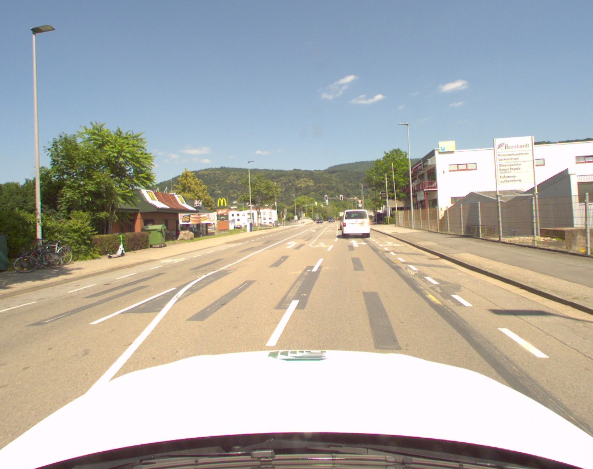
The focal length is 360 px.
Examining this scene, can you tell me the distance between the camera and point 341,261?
462 inches

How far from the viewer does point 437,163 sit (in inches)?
1763

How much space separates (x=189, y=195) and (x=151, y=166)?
4825cm

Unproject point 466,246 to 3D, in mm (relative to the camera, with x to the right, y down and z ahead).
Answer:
(6532, 427, 13855)

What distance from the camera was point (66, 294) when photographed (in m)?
8.83

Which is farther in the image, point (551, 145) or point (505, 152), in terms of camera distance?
point (551, 145)

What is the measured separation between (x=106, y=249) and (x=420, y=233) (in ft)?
59.3

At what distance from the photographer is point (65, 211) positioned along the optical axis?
16106mm

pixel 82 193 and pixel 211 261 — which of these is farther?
pixel 82 193

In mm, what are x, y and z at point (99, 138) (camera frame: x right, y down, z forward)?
(-10813, -5204, 19177)

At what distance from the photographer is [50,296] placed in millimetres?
8732

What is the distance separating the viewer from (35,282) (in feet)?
34.7

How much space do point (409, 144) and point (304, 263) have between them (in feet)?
76.0

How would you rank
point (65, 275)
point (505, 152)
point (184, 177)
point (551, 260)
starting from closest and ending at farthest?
point (551, 260) < point (65, 275) < point (505, 152) < point (184, 177)

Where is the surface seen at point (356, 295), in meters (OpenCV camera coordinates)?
(1.12, 1.12, 6.80)

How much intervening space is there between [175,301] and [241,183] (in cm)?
4878

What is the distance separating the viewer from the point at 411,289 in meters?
7.30

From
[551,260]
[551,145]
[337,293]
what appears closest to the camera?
[337,293]

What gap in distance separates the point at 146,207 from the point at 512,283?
33.3 m

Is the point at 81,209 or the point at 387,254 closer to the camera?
the point at 387,254

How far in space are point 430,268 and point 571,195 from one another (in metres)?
12.9

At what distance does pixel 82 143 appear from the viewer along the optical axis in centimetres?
1705

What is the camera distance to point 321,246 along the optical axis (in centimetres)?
1782
